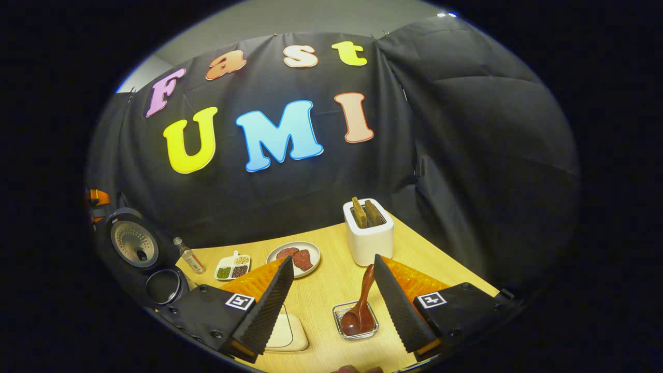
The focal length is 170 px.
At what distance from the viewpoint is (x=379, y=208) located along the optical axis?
508 mm

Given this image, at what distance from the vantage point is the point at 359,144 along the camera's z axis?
79.0 cm

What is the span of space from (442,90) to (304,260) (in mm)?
1033

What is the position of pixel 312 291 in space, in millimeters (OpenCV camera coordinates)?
(-59, 324, 379)

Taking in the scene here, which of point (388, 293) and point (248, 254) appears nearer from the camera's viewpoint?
point (388, 293)

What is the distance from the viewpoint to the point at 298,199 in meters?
0.75

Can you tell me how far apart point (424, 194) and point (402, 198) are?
0.14 meters

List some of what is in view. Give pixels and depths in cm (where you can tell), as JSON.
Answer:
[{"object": "plate", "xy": [315, 255], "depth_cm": 52.8}, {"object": "white toaster", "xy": [369, 238], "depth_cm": 40.4}, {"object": "wire chopstick holder", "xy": [338, 314]}, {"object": "cooker", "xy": [162, 284]}, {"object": "pale flat tray", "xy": [288, 336]}, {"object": "little bottle", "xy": [189, 258]}]

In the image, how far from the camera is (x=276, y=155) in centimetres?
67.4

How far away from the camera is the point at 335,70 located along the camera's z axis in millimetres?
659

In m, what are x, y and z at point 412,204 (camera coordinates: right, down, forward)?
(0.448, 0.097, 0.864)

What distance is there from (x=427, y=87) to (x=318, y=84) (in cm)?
56.9

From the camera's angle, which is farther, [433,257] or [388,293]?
[433,257]

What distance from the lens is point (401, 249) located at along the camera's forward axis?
0.49m

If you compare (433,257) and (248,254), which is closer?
(433,257)

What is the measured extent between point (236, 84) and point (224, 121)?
0.728 ft

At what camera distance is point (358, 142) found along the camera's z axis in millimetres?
787

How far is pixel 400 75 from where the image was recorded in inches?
27.99
